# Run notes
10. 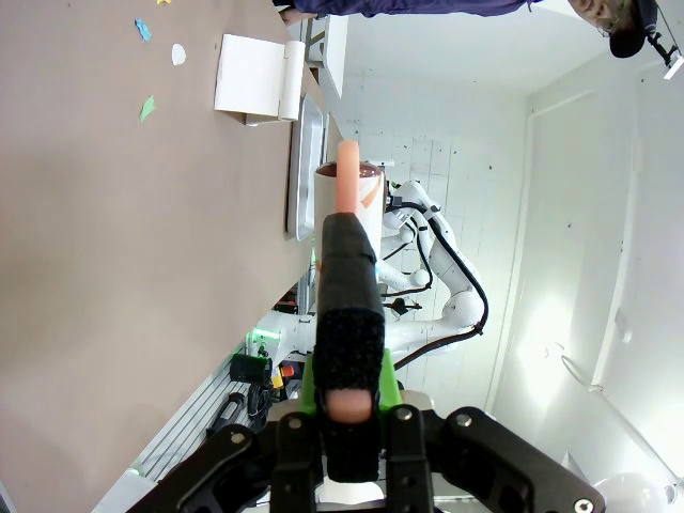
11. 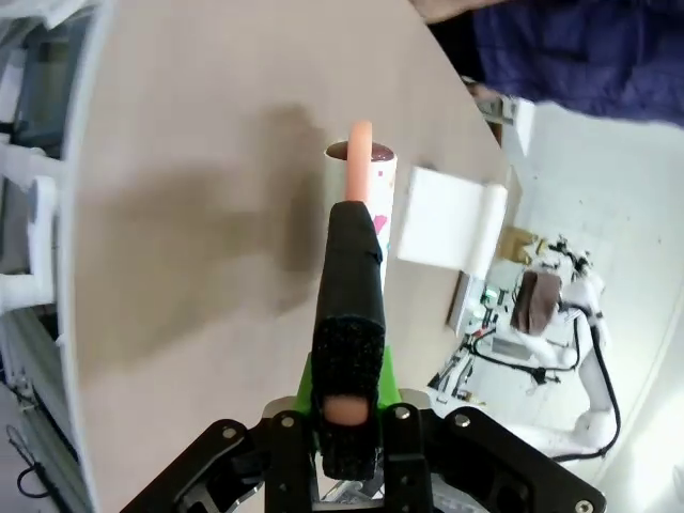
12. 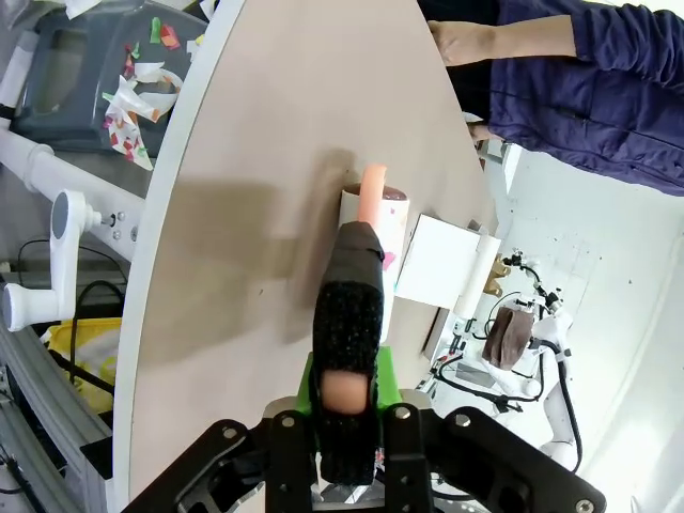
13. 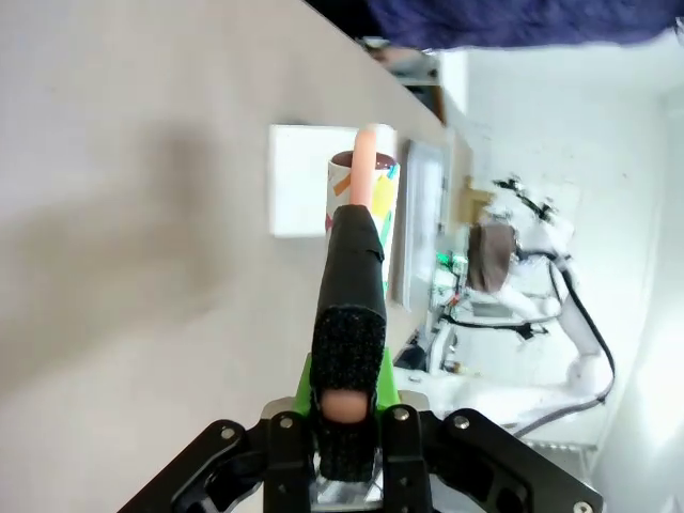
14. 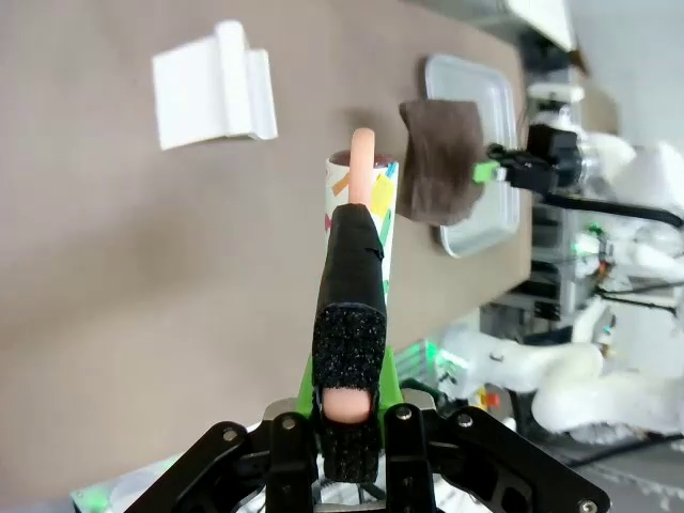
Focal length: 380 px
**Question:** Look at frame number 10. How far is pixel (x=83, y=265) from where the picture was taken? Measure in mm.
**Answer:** approx. 235mm

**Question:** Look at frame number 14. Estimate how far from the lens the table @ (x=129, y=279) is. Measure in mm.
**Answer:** approx. 356mm

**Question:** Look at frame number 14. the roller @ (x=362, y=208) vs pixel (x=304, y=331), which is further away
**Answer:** pixel (x=304, y=331)

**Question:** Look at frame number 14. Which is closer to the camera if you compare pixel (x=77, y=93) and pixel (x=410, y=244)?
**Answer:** pixel (x=77, y=93)

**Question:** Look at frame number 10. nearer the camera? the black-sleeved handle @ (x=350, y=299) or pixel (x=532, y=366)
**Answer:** the black-sleeved handle @ (x=350, y=299)

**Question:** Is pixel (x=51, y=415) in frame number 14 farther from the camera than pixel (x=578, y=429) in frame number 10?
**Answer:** no

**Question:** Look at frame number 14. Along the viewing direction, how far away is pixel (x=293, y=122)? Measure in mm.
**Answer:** approx. 454mm

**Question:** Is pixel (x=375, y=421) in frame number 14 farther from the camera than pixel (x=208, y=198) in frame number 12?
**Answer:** no

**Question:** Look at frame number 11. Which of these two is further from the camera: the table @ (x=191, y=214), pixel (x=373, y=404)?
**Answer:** the table @ (x=191, y=214)

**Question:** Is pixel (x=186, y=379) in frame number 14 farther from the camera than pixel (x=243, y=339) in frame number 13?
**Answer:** yes

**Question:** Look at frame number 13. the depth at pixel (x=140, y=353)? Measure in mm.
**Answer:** approx. 229mm

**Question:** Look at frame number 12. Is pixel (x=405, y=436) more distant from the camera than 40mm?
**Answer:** yes

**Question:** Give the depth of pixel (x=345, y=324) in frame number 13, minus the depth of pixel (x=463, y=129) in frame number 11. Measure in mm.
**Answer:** -437mm

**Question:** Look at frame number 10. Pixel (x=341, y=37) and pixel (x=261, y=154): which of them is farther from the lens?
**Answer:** pixel (x=341, y=37)

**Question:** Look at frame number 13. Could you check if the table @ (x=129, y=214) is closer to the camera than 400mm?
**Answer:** yes

